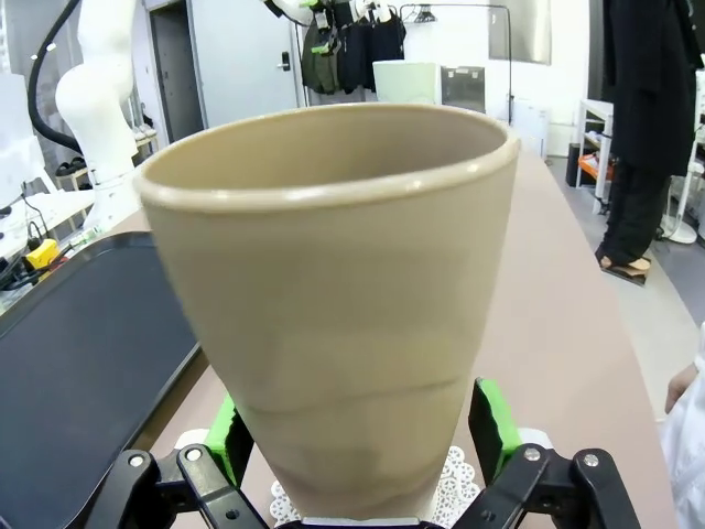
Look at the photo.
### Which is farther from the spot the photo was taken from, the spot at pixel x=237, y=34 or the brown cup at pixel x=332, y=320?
the spot at pixel x=237, y=34

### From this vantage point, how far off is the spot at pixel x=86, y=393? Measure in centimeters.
22 centimeters

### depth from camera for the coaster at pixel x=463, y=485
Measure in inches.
7 inches

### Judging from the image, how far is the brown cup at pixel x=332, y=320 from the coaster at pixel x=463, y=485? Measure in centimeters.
15 centimeters

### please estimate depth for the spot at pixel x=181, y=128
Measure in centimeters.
455 centimeters

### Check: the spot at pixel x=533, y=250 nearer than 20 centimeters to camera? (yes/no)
no

